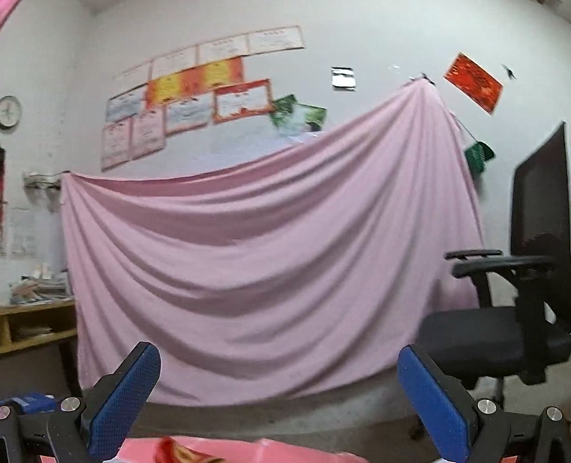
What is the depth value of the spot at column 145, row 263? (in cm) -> 105.1 cm, roughly.
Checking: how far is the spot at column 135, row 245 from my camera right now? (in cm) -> I'd estimate 107.3 cm.
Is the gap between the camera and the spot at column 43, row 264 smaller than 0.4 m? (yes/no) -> no
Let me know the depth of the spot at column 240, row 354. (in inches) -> Its depth is about 38.5 in.
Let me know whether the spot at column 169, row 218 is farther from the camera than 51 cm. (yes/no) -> yes
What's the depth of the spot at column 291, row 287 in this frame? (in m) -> Depth: 1.018 m.
